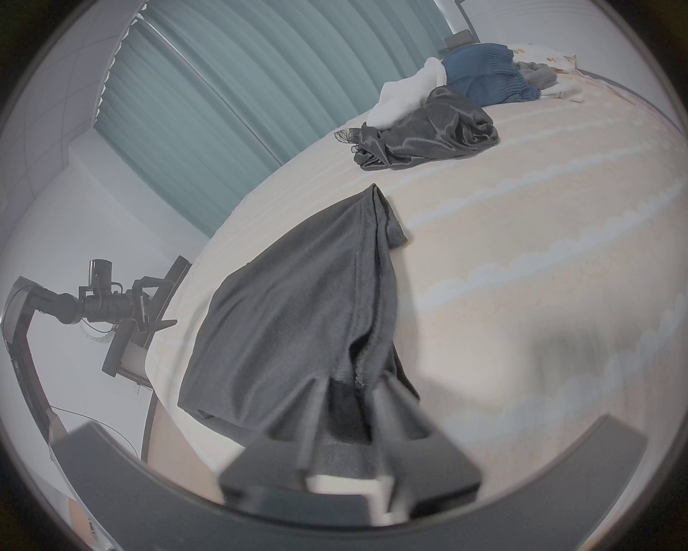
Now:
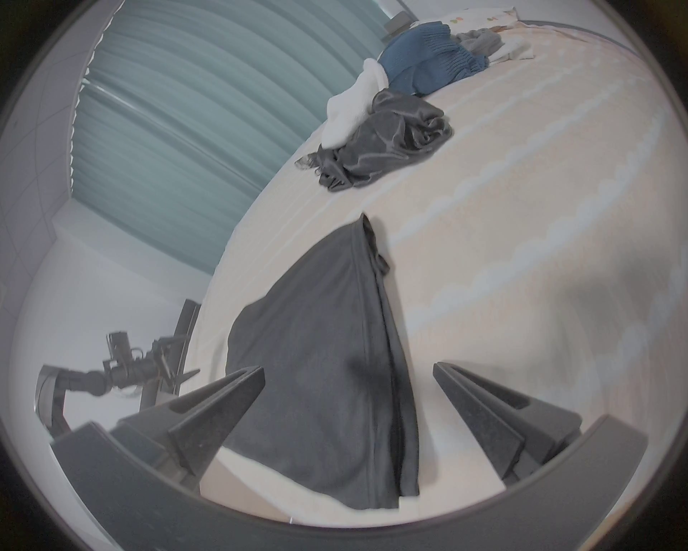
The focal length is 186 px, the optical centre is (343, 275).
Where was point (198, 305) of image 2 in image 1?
[189, 264]
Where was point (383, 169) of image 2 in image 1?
[427, 155]
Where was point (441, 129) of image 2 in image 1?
[489, 135]
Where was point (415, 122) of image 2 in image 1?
[467, 121]
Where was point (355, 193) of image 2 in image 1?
[391, 173]
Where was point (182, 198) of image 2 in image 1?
[202, 154]
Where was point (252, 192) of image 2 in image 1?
[273, 166]
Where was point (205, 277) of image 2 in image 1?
[204, 238]
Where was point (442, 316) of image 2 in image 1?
[479, 290]
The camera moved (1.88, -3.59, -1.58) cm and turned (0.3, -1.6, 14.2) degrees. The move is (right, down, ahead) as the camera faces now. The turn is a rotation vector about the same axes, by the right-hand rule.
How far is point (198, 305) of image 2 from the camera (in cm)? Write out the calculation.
Same point in image 1: (189, 264)
Lens distortion: too large to triangulate
Estimated depth: about 205.2 cm
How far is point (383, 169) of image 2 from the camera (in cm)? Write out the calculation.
Same point in image 1: (427, 155)
Lens distortion: too large to triangulate
Estimated depth: about 20.4 cm
